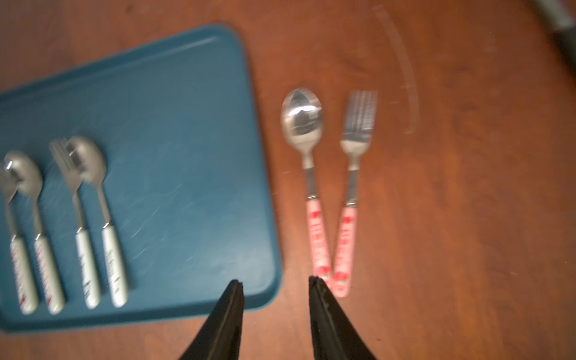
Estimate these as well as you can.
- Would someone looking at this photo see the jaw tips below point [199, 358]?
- No.
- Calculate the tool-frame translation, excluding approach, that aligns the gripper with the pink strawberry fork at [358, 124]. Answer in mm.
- Go 74 millimeters right and 44 millimeters up.
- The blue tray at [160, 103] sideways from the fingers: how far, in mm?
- Estimate: 132 millimeters left.
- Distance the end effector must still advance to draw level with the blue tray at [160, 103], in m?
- I'd say 0.167 meters.
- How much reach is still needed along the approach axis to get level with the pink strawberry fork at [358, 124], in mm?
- About 132 millimeters along the axis.
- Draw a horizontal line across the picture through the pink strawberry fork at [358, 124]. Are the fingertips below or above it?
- In the picture, the fingertips are below the pink strawberry fork at [358, 124].
